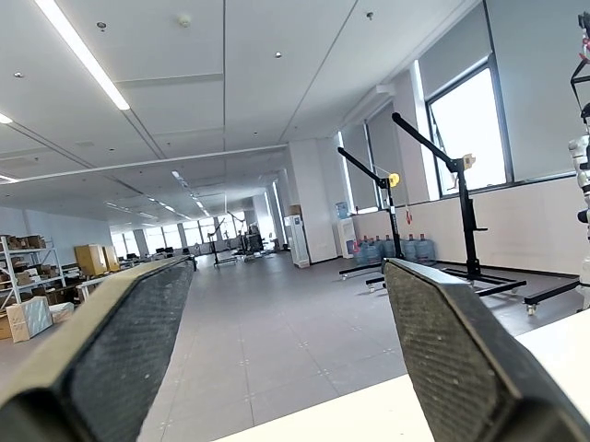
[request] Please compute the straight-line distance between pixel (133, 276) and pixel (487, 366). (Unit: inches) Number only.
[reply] 3.2
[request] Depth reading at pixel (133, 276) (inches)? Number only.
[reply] 2.8
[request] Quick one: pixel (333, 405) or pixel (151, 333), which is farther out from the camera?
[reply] pixel (333, 405)
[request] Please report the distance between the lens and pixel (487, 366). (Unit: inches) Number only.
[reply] 2.1
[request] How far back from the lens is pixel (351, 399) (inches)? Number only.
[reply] 15.1
